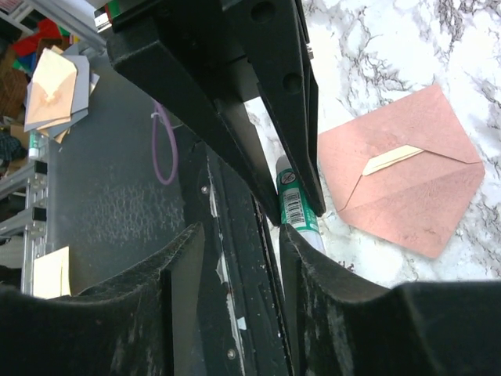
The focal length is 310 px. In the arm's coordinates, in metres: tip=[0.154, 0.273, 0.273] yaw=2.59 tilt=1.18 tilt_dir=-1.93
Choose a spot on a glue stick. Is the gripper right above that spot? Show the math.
Glue stick: pixel (298, 215)
Spot straight below the gripper: (343, 256)
Error right in the image ≈ 0.024 m, ignoring height (the point only appears left of the landing spot because of the viewpoint)
Error up in the image ≈ 0.007 m
Image right, in the arm's axes = (cos(yaw), sin(yaw)) = (cos(2.59), sin(2.59)) = (-0.852, 0.524)
Image up, in the arm's axes = (-sin(yaw), cos(yaw)) = (-0.524, -0.852)
Move = error right · image right + error up · image up = 0.024 · (-0.852, 0.524) + 0.007 · (-0.524, -0.852) = (-0.024, 0.007) m
Goal = tip + move = (0.154, 0.273) + (-0.024, 0.007) = (0.130, 0.280) m
Length of the move = √((-0.024)² + 0.007²) = 0.025 m
Lined up (within 0.02 m)? 0.025 ≥ 0.02, so no
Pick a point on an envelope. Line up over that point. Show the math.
Envelope: pixel (411, 203)
Spot straight below the gripper: (343, 256)
Error right in the image ≈ 0.083 m
Error up in the image ≈ 0.054 m
Image right, in the arm's axes = (cos(yaw), sin(yaw)) = (cos(2.59), sin(2.59)) = (-0.852, 0.524)
Image up, in the arm's axes = (-sin(yaw), cos(yaw)) = (-0.524, -0.852)
Move = error right · image right + error up · image up = 0.083 · (-0.852, 0.524) + 0.054 · (-0.524, -0.852) = (-0.099, -0.003) m
Goal = tip + move = (0.154, 0.273) + (-0.099, -0.003) = (0.055, 0.270) m
Length of the move = √((-0.099)² + (-0.003)²) = 0.099 m
Lined up before the move (within 0.02 m)? 0.099 ≥ 0.02, so no
